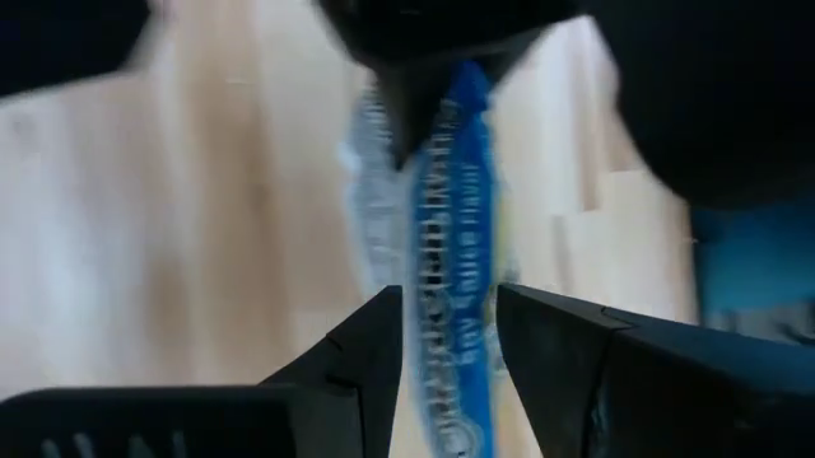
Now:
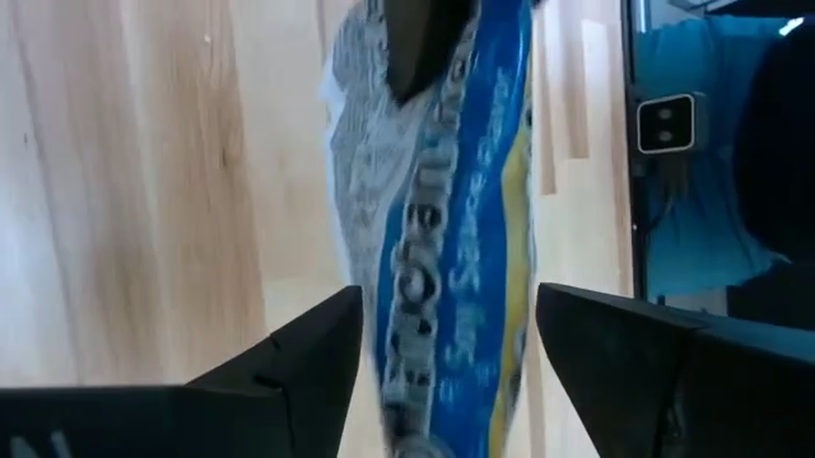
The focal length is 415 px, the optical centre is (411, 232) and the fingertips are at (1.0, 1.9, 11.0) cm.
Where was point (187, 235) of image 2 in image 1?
[222, 267]
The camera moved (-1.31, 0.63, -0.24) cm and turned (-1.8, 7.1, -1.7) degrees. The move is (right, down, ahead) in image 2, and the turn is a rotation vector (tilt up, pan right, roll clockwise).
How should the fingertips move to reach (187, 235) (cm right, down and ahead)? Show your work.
Match in image 1: (222, 267)
Lens distortion: small
With the camera's turn undone = (222, 267) rotated by (1.8, -7.1, 1.7) degrees = (155, 249)
Disparity in x = 155 - 187 = -32 px
Pixels from centre = 155 - 411 = -256 px
Depth = (focal length · move right - pixels from centre · move ahead) / disparity = (415 · (-1.31) - (-256) · (-0.24)) / (-32) = (-543.65 - 61.44) / (-32) = -605.09 / (-32) = 18.9 cm
Right of the camera = (x - centre x) · depth / focal length = (187 - 411) · 18.9 / 415 = -10.2 cm
Down from the camera = (y - centre y) · depth / focal length = (235 - 232) · 18.9 / 415 = 0.1 cm
From the fingertips = (right, down, depth) - fingertips = (-10.2, 0.1, 18.9) - (1.0, 1.9, 11.0) = (-11.2, -1.8, 7.9) cm
Between the fingers? no
